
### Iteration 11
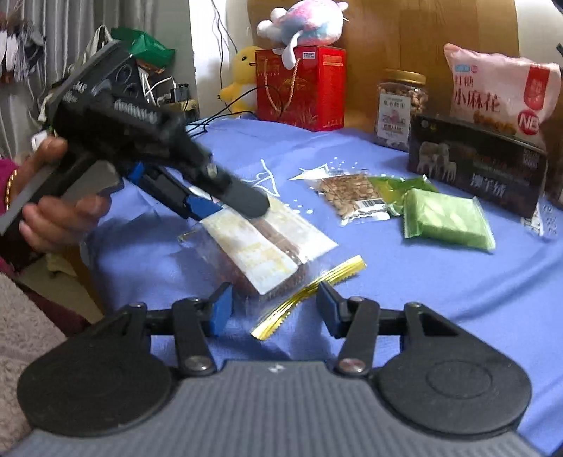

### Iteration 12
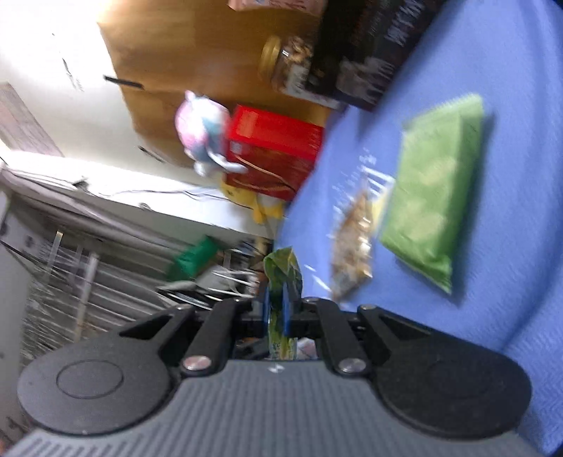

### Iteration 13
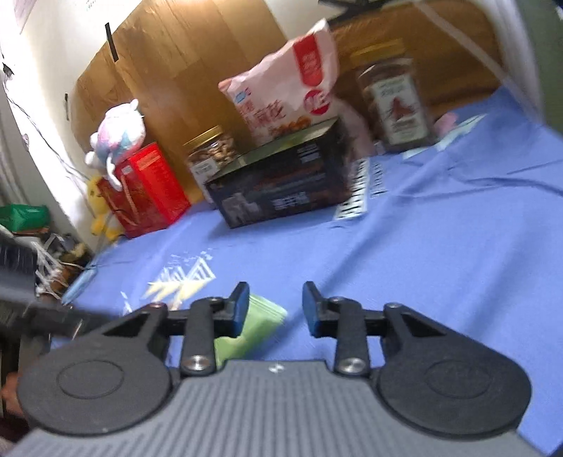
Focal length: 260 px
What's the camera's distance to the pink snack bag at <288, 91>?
15.1 inches
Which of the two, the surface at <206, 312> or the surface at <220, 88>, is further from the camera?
the surface at <220, 88>
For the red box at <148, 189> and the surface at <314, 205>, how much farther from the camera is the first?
8.8 inches
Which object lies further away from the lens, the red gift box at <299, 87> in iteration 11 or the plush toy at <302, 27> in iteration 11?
the red gift box
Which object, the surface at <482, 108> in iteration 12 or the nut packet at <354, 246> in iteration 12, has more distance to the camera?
the nut packet at <354, 246> in iteration 12
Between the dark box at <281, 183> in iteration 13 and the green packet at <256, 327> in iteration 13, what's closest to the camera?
the green packet
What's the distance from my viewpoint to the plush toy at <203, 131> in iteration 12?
19.8 inches
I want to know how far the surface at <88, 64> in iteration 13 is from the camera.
20.0 inches
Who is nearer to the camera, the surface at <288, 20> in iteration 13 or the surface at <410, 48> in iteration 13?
the surface at <410, 48> in iteration 13
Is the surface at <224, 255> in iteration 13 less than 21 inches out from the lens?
yep
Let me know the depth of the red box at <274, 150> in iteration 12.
20.1 inches
